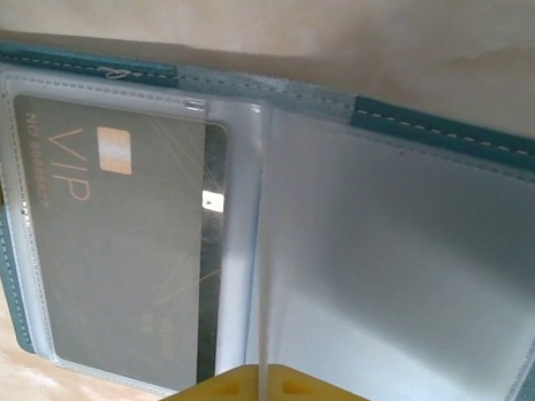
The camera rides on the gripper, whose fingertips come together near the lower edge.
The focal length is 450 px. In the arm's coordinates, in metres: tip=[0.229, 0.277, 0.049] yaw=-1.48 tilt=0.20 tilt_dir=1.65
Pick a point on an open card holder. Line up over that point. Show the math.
Open card holder: pixel (473, 133)
Where the gripper would land: (285, 295)
Offset right in the image: about 0.039 m
Offset up in the image: about 0.047 m
Image right, in the arm's axes = (cos(yaw), sin(yaw)) = (cos(-1.48), sin(-1.48)) = (0.091, -0.996)
Image up, in the arm's axes = (-sin(yaw), cos(yaw)) = (0.996, 0.091)
Move = offset right * image right + offset up * image up = 0.039 * (0.091, -0.996) + 0.047 * (0.996, 0.091) = (0.050, -0.035) m
Goal = tip + move = (0.229, 0.277) + (0.050, -0.035) = (0.279, 0.242) m
Distance to move = sqrt(0.050^2 + (-0.035)^2) = 0.061 m
Lined up to begin with (within 0.02 m)? 0.061 >= 0.02, so no
